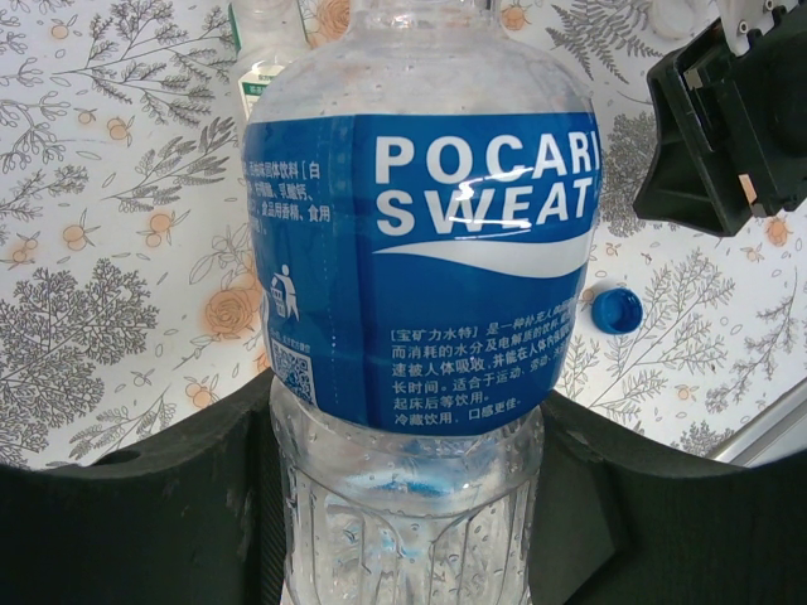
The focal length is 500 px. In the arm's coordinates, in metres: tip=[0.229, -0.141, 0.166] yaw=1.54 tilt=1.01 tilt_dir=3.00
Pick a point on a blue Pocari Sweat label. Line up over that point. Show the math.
Blue Pocari Sweat label: at (423, 265)
Where the gripper would land: (402, 365)
Offset right in the image: about -0.011 m, ignoring height (the point only appears right of the landing spot because of the viewpoint)
Offset up in the image: about 0.012 m
Image right, in the arm's axes = (cos(yaw), sin(yaw)) = (cos(1.54), sin(1.54)) = (0.031, 1.000)
Image up, in the arm's axes = (-sin(yaw), cos(yaw)) = (-1.000, 0.031)
Move = offset right * image right + offset up * image up = -0.011 * (0.031, 1.000) + 0.012 * (-1.000, 0.031) = (-0.012, -0.011) m
Target = tip + move = (0.229, -0.141) + (-0.012, -0.011) = (0.217, -0.152) m
Distance to move = sqrt((-0.012)^2 + (-0.011)^2) = 0.016 m
Already lined up (within 0.02 m)? 0.016 < 0.02, so yes
